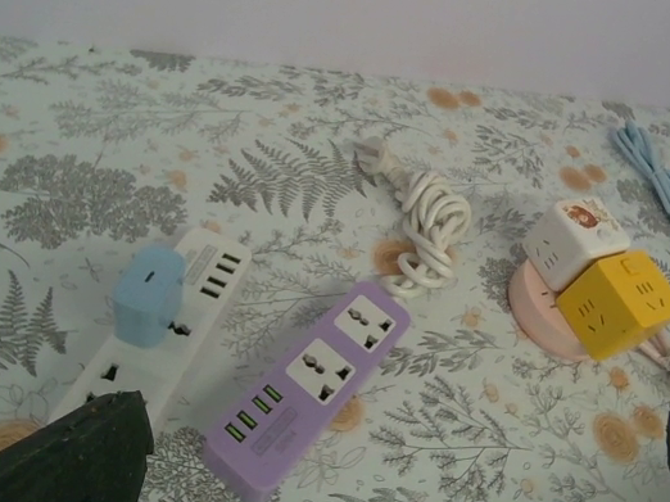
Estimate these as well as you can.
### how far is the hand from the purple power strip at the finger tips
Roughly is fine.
~26 cm

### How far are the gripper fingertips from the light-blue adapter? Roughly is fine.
~25 cm

